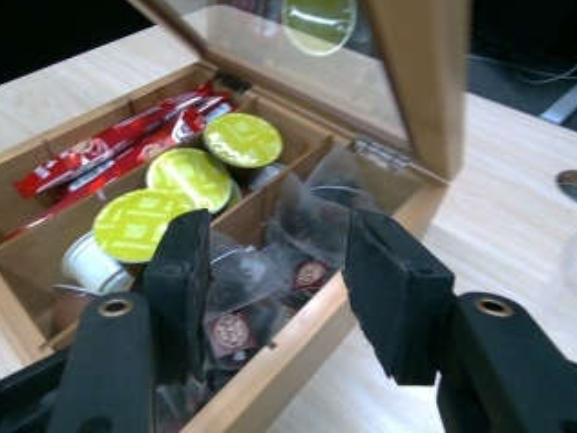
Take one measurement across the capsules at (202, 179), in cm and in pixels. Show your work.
Real span ≈ 5.2 cm
Opposite edges: (154, 160), (231, 191)
Span in pixels = sqrt((231 - 154)^2 + (191 - 160)^2) = 83 px
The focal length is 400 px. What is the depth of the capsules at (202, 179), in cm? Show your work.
Distance = focal length * real span / span in pixels = 400 * 5.2 / 83 = 25.1 cm
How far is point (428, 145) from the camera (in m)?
0.191
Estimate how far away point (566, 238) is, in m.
0.304
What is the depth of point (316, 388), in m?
0.230
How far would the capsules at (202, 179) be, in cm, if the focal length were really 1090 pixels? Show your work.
Distance = focal length * real span / span in pixels = 1090 * 5.2 / 83 = 68.3 cm
